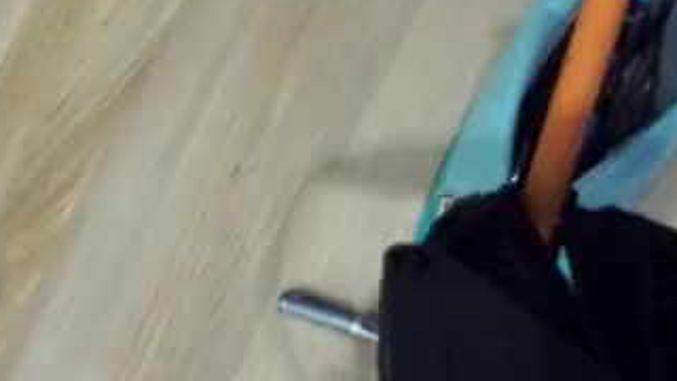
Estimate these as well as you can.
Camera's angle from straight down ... 11 degrees
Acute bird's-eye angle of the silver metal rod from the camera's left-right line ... 18 degrees
